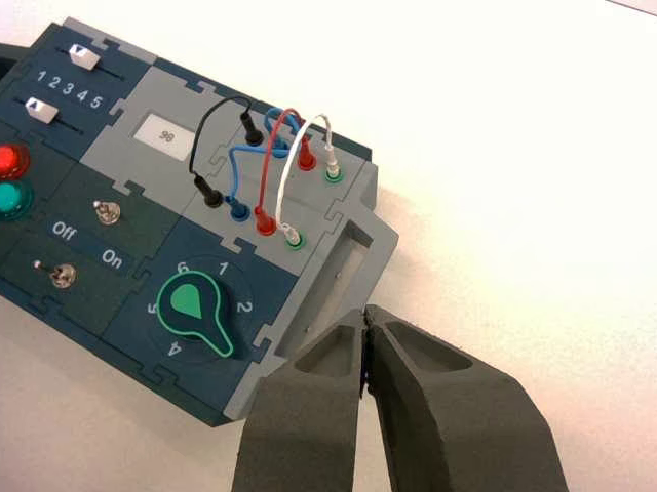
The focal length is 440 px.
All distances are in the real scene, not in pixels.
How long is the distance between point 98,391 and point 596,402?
0.410 metres

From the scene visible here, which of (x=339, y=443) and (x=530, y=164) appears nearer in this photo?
(x=339, y=443)

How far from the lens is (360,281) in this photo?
293mm

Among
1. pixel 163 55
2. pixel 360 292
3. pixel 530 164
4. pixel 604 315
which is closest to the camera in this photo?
pixel 360 292

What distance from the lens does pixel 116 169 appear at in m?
0.338

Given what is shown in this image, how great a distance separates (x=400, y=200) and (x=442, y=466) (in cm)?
34.6

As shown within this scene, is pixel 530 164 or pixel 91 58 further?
pixel 530 164

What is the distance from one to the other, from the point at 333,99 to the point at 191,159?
0.173m

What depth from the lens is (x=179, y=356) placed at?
291 millimetres

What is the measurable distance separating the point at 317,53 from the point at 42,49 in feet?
0.824

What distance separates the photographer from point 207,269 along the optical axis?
0.307m

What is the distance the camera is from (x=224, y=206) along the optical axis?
321 millimetres

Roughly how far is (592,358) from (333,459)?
0.357 meters

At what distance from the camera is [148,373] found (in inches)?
11.39

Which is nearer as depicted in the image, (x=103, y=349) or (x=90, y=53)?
(x=103, y=349)

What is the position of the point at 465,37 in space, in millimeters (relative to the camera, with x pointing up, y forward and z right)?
(220, 451, 144)

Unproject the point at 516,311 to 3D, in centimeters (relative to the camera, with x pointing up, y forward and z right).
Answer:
(-5.5, 36.5, 15.9)

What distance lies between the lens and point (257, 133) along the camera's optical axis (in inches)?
12.96

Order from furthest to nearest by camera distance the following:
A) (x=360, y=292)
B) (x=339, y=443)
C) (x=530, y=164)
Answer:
(x=530, y=164), (x=360, y=292), (x=339, y=443)

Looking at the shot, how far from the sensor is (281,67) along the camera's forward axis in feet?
1.507

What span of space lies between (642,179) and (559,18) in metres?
0.193

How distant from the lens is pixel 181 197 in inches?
12.84

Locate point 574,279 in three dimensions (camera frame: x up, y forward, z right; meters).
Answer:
(-0.029, 0.368, 0.211)
